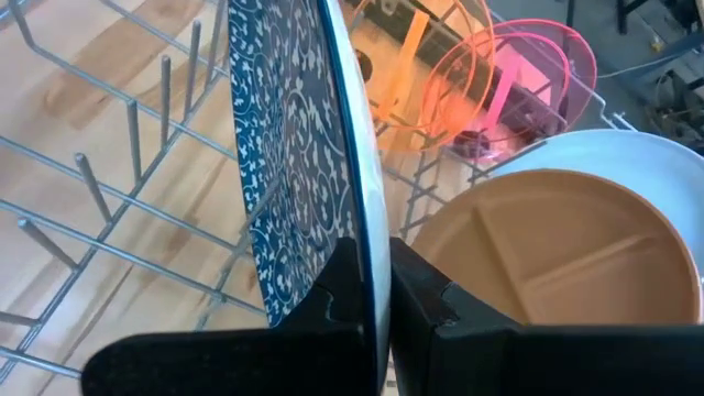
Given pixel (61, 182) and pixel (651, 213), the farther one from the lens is pixel (61, 182).
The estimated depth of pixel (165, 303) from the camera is 26 cm.
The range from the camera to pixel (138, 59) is 31 cm.
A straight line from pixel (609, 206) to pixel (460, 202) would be 11 cm long.
